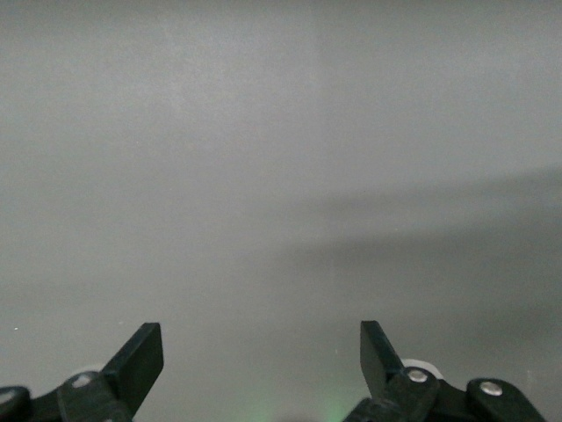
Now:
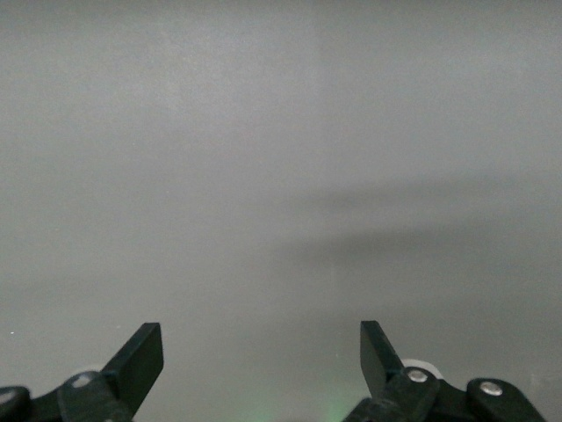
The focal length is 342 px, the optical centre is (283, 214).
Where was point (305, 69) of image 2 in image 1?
[305, 70]
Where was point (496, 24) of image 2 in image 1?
[490, 26]
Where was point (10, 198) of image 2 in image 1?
[16, 195]
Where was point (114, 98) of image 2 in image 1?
[119, 97]
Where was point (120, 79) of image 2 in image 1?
[125, 79]
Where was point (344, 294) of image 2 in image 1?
[344, 290]
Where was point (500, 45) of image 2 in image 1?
[495, 47]
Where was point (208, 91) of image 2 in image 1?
[211, 91]
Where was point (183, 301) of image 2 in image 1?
[184, 298]
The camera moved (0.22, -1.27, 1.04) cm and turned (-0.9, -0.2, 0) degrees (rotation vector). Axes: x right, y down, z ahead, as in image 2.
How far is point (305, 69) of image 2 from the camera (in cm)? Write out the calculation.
In image 1: (305, 70)
Lens distortion: small
Corrected for the turn = (305, 70) rotated by (0.9, 0.2, 0) degrees = (306, 64)
Parallax in y = 64 − 69 = -5 px, too small to triangulate
Estimated depth ≈ 48.5 cm
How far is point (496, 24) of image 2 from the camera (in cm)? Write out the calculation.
In image 1: (490, 26)
Lens distortion: small
Corrected for the turn = (490, 26) rotated by (0.9, 0.2, 0) degrees = (493, 19)
Parallax in y = 19 − 24 = -5 px, too small to triangulate
Estimated depth ≈ 47.0 cm
